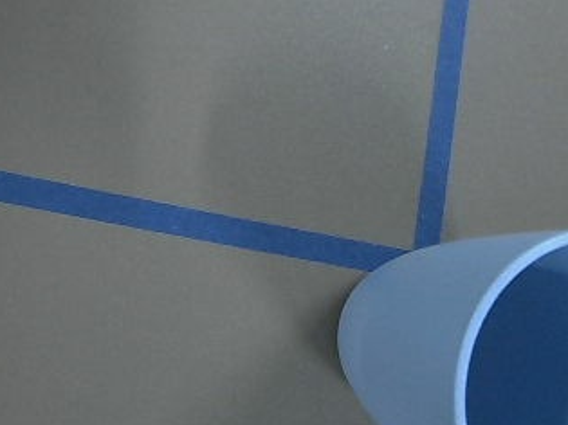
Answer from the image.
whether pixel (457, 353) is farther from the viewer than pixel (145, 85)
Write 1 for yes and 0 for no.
0

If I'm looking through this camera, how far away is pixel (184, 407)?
0.285m.

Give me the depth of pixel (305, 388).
0.297m.

